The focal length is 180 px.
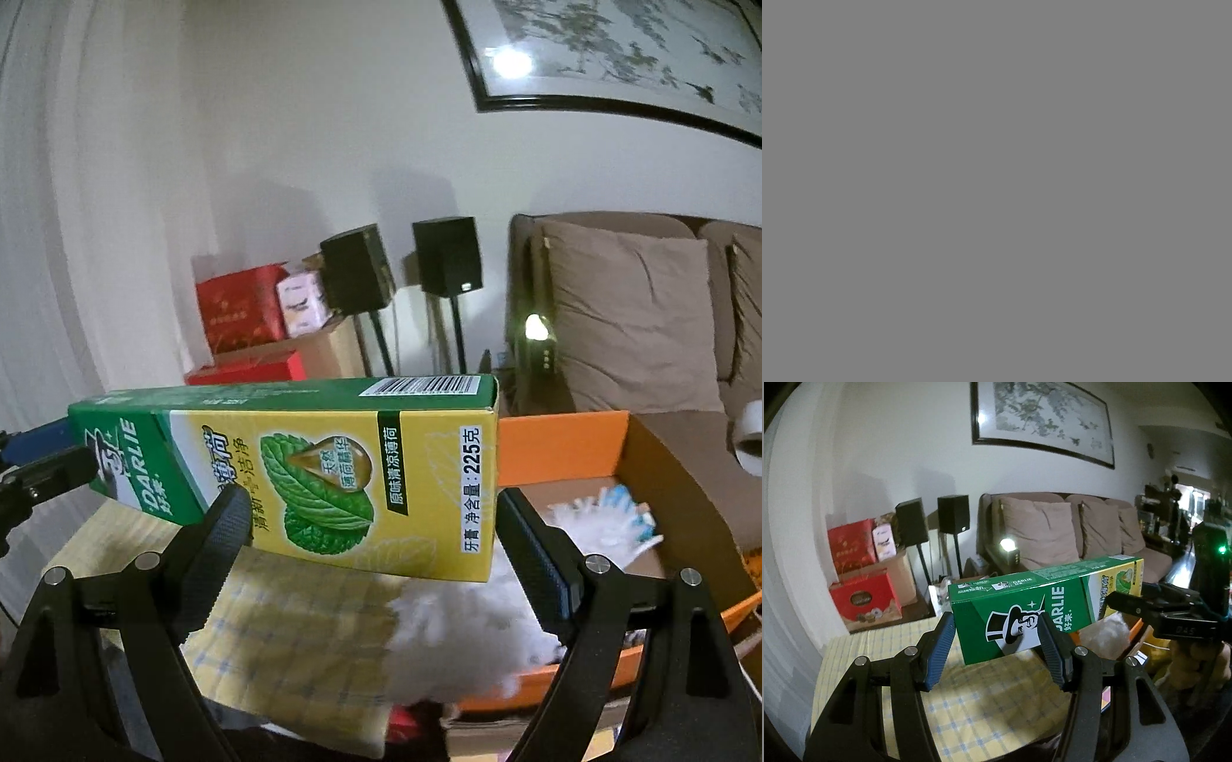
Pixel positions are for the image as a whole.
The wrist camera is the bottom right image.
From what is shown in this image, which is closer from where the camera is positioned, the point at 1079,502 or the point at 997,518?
the point at 997,518

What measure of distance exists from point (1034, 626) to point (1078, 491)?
170.8 cm

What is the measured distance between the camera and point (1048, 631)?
0.097 m

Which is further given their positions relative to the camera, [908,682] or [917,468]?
[917,468]

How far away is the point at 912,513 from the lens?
0.778 m

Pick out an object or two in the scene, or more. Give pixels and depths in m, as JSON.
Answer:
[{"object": "toothpaste box", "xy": [1021, 613], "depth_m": 0.129}]

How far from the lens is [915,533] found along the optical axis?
82.8cm

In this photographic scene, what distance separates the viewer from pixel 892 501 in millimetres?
962

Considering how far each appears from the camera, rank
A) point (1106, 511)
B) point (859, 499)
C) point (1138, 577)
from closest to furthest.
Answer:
point (1138, 577), point (859, 499), point (1106, 511)

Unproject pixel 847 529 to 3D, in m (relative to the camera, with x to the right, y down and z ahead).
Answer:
(-0.655, -0.180, 0.577)

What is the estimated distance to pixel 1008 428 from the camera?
1.036m

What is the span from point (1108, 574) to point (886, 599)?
0.811 meters

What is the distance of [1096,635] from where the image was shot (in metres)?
0.224

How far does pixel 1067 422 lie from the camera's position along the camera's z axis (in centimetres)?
115.8

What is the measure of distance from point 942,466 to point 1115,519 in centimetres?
149.8

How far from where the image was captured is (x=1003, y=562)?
2.936ft

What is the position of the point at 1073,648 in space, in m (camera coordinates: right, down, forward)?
(0.039, 0.040, 0.080)

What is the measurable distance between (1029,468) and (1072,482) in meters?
0.477
